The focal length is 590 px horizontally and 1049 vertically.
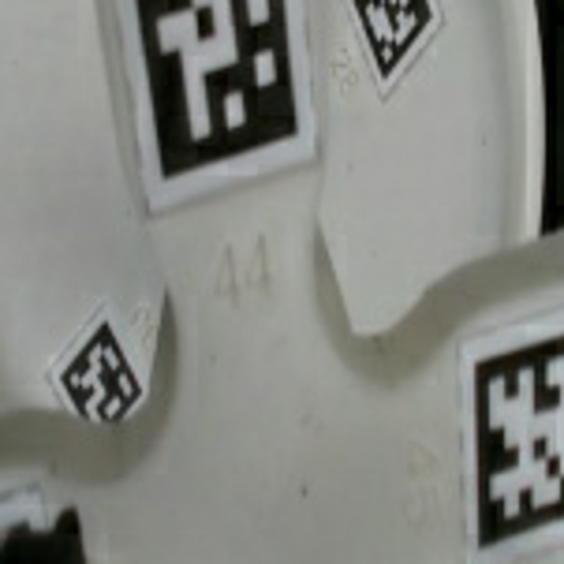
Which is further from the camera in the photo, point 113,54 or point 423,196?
point 423,196

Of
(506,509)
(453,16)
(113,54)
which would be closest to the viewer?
(113,54)

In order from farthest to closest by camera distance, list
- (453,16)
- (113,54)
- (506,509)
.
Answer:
(453,16) → (506,509) → (113,54)

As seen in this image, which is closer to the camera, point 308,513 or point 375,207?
point 308,513

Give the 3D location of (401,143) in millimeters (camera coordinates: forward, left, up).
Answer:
(208, -43, 28)

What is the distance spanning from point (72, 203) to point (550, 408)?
0.152 m

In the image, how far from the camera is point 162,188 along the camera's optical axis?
84 mm

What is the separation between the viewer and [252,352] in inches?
3.57

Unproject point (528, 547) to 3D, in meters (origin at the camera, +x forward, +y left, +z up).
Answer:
(0.104, -0.043, -0.026)

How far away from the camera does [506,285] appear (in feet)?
0.318

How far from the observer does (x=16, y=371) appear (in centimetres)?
20.5

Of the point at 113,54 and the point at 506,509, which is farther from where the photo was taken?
the point at 506,509

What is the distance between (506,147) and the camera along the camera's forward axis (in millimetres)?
209

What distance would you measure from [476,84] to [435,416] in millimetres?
128

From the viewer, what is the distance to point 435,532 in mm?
100

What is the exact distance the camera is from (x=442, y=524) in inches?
3.95

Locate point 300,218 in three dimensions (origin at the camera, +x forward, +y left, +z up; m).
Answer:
(0.088, -0.003, 0.005)

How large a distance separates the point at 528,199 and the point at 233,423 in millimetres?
155

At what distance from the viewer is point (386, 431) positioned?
0.096 meters

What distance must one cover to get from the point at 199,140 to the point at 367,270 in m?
0.139

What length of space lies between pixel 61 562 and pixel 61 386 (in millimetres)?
146

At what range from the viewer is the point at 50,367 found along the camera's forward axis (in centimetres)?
20.7

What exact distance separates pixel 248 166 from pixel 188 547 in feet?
0.119
